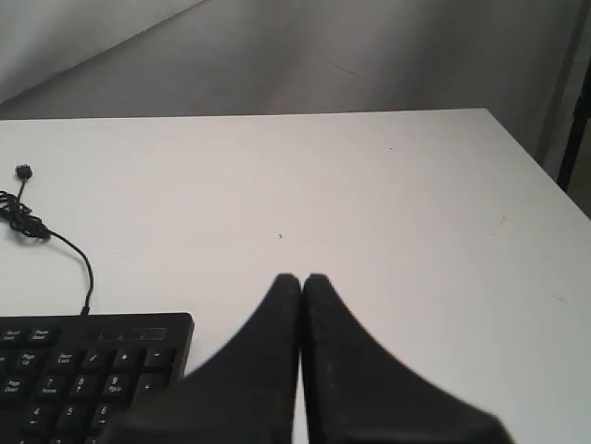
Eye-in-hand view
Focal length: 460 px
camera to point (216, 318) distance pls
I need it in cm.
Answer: 36 cm.
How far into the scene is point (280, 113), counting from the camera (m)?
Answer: 0.92 m.
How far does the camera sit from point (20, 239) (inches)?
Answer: 17 in.
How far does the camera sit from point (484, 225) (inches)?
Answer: 18 in.
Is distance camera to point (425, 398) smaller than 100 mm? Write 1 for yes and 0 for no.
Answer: 1
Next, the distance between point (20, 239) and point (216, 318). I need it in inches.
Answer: 9 in.
